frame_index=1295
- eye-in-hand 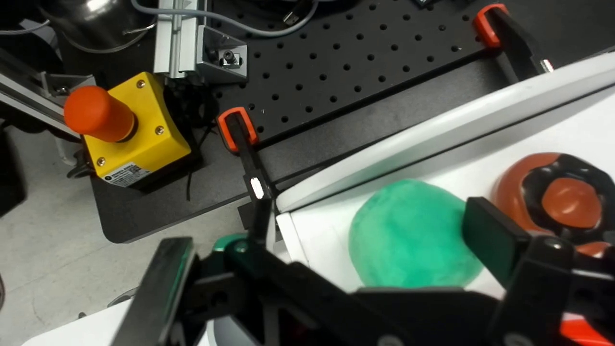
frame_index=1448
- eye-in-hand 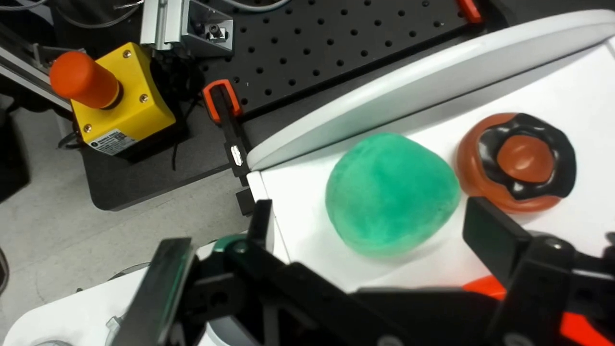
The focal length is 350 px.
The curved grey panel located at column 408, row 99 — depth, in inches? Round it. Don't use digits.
Eight inches

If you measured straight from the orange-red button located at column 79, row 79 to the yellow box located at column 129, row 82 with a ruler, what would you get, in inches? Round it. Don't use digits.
Two inches

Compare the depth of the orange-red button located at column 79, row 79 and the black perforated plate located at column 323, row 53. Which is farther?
The black perforated plate

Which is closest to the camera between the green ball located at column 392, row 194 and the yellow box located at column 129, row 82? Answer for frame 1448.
The green ball

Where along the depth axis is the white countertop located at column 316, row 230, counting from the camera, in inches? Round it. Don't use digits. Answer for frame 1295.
Nine inches

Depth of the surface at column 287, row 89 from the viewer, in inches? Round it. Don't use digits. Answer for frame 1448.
Fourteen inches

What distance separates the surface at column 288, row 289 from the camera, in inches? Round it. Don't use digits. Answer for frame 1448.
Three inches

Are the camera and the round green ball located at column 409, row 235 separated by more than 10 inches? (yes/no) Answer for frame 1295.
No

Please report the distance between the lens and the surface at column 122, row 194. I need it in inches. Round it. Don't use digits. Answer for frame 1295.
Fourteen inches

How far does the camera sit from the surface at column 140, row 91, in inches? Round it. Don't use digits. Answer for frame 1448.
Twelve inches

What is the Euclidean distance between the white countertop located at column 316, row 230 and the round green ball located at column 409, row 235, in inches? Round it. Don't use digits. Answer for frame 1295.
Three inches

